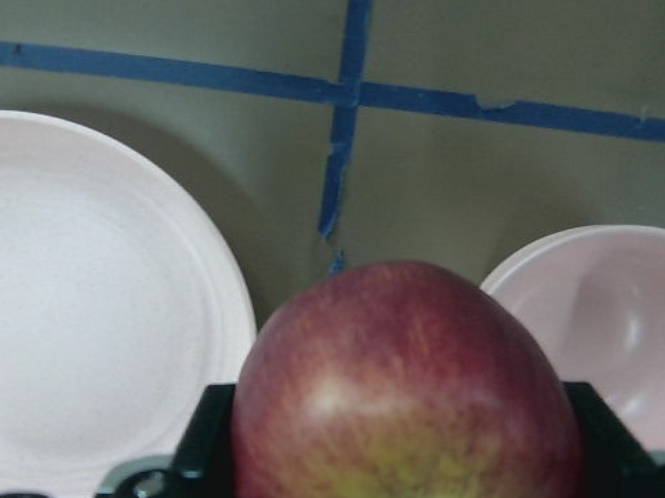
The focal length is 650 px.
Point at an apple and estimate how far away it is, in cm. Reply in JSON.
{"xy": [407, 446], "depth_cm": 11.1}
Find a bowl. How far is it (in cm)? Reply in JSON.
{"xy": [636, 311], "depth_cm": 30.1}
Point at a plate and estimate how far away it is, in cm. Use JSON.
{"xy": [72, 297], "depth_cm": 28.9}
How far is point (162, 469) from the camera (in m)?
0.11
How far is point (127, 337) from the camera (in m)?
0.29
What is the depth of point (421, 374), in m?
0.12
